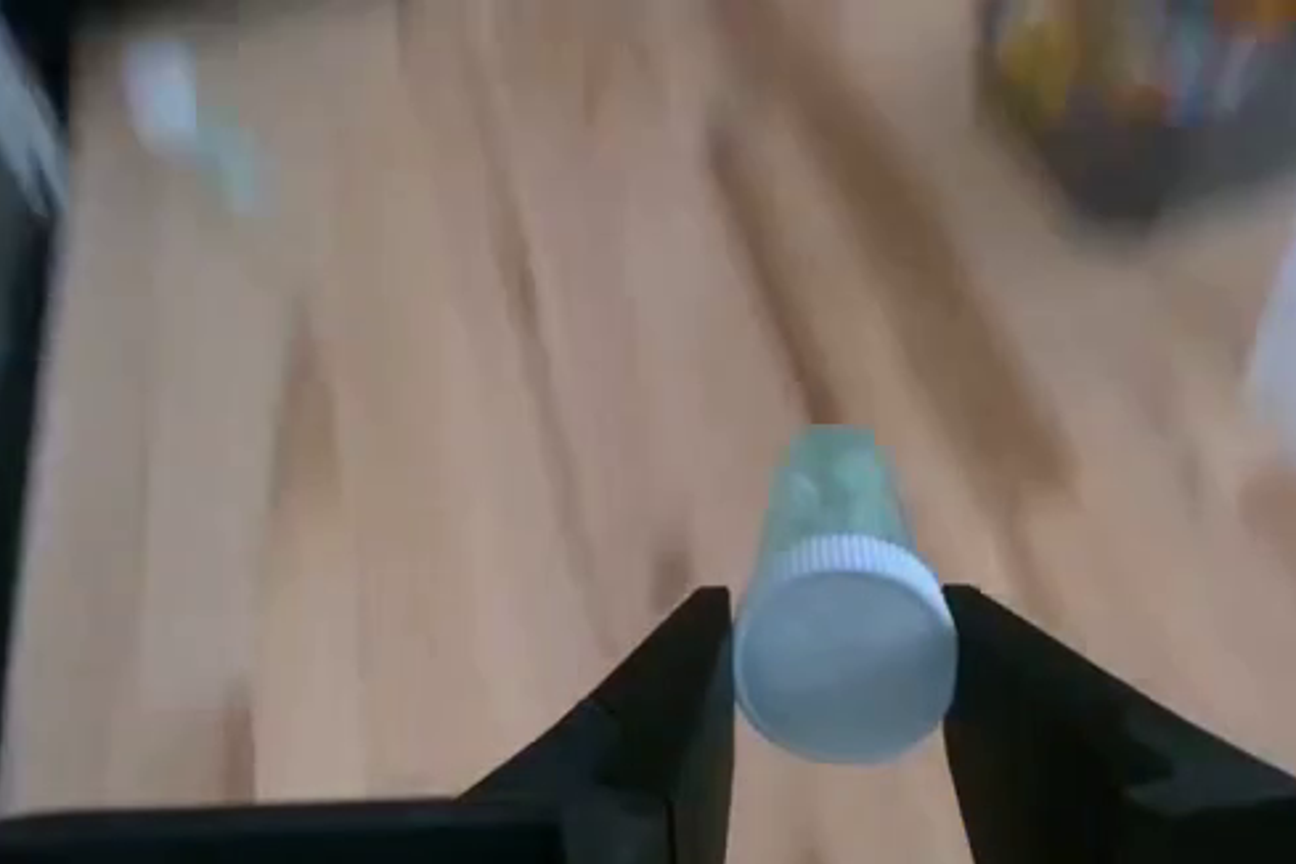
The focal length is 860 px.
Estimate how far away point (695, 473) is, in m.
0.325
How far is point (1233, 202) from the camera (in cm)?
35.1
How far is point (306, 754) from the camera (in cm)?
29.5
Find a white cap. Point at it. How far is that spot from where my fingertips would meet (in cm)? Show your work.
Where the fingertips would meet: at (849, 622), depth: about 10.9 cm
White cap: at (844, 658), depth: about 9.1 cm
Forward = object depth - fingertip depth = 9.1 - 10.9 = -1.8 cm
Right of the fingertips: about -0.2 cm
Down from the fingertips: about 0.1 cm
Distance = sqrt(forward^2 + right^2 + down^2) = sqrt((-1.8)^2 + (-0.2)^2 + 0.1^2) = 1.8 cm
